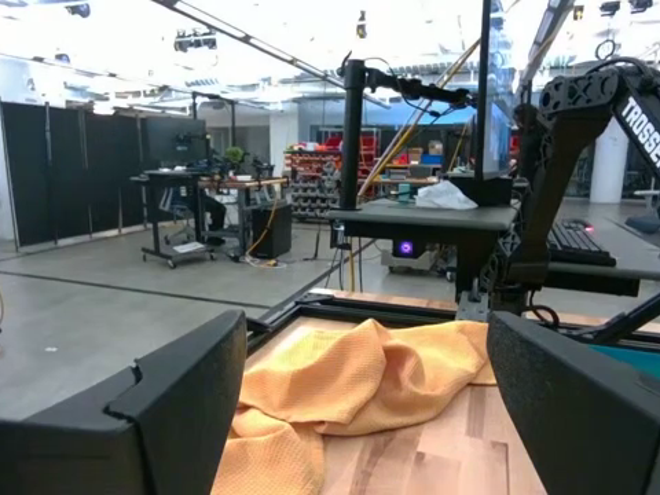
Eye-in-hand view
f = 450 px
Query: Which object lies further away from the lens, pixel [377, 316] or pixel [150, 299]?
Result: pixel [150, 299]
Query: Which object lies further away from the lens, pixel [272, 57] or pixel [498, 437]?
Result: pixel [272, 57]
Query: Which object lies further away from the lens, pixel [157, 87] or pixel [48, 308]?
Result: pixel [157, 87]
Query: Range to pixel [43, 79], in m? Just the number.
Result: 4.78
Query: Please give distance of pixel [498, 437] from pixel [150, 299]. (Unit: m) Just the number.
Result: 3.15
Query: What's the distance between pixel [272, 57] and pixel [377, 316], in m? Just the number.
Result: 4.82
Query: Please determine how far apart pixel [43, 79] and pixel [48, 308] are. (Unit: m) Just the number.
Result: 3.05
